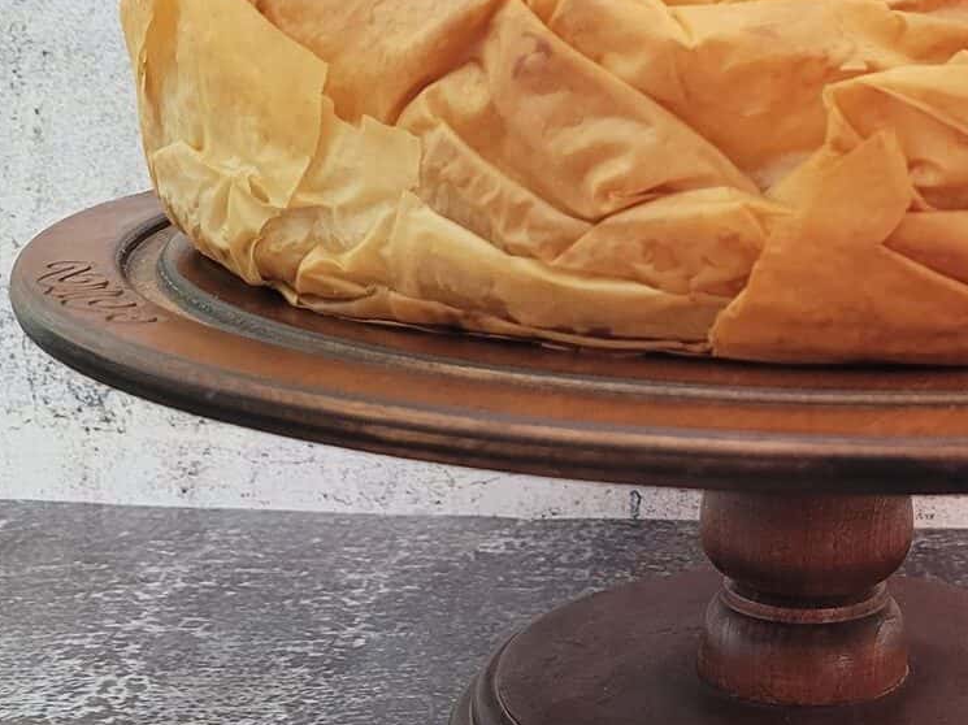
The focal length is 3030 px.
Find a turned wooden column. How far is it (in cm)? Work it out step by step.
Location: (804, 597)
Opposite edges: (802, 706), (807, 498)
Size in the image = √((807 - 802)² + (706 - 498)²) = 208 px
Real size ≈ 4.7 cm
Depth = focal length · real size / size in the image = 3030 · 4.7 / 208 = 68.5 cm
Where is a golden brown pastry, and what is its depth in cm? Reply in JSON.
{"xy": [786, 120], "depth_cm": 57.1}
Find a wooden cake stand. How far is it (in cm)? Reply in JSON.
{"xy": [807, 548], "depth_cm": 67.1}
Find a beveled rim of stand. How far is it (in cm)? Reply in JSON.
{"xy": [807, 421], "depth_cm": 54.1}
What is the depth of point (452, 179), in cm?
58.1
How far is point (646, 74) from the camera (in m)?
0.570
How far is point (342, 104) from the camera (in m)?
0.595
